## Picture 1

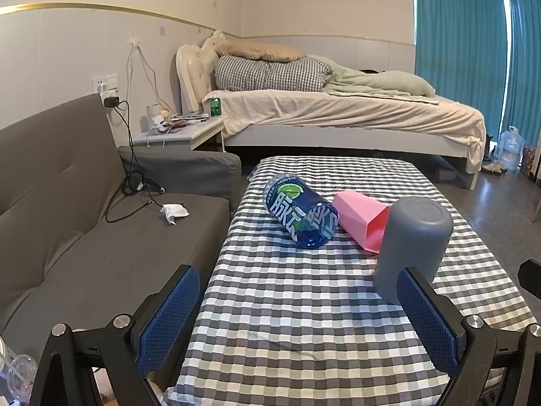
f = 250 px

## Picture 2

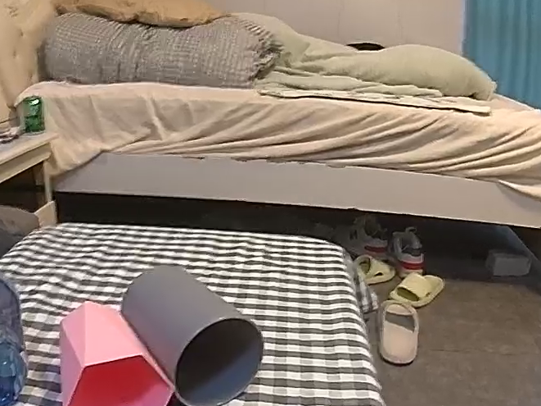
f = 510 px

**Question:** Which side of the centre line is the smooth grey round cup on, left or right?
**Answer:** Left.

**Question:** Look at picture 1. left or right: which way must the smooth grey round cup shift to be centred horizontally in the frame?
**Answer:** Left.

